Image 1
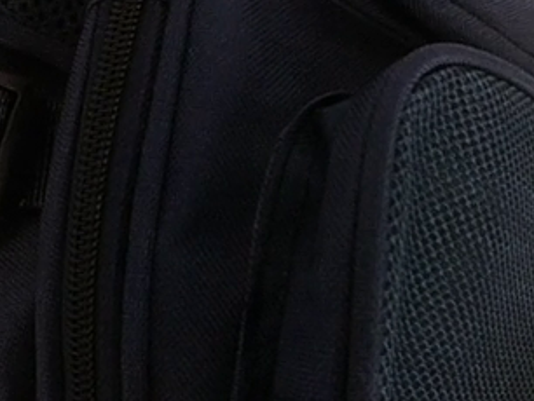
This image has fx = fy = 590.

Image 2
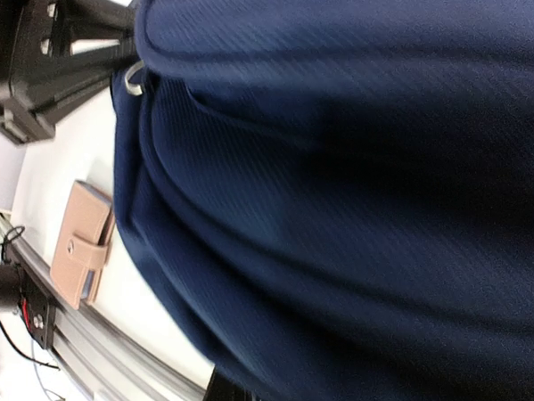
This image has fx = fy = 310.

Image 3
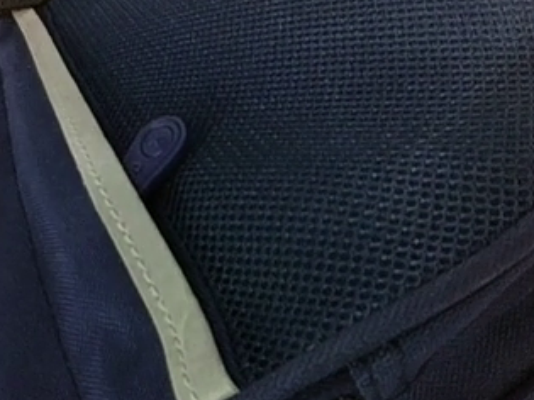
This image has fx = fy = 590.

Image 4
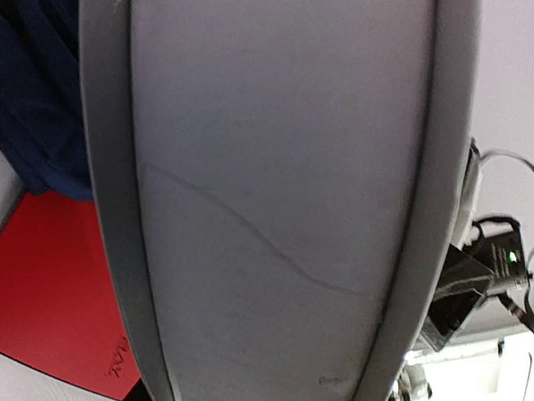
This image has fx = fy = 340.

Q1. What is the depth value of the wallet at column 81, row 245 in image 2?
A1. 23.2 cm

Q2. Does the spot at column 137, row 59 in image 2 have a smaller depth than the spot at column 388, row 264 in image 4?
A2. no

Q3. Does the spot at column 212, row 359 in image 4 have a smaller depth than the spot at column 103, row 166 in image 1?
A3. yes

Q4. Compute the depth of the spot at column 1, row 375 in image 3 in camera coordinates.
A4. 10.6 cm

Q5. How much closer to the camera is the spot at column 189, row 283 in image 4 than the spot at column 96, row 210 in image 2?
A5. 17.6 cm

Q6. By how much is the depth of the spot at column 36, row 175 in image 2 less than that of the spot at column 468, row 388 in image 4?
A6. 314.9 cm

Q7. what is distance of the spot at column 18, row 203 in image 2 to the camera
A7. 38.1 cm

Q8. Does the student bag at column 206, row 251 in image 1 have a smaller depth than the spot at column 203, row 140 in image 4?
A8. no

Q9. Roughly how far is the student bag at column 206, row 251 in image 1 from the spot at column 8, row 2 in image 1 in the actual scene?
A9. 5.8 cm

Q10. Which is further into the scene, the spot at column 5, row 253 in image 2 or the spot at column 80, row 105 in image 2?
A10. the spot at column 5, row 253 in image 2

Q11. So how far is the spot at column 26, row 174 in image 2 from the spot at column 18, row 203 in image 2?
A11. 5.1 cm

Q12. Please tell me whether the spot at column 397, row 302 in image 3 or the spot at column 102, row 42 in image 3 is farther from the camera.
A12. the spot at column 102, row 42 in image 3

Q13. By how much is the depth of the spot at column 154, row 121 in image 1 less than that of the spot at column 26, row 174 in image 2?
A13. 28.3 cm

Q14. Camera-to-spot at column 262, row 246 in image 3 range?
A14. 10.1 cm

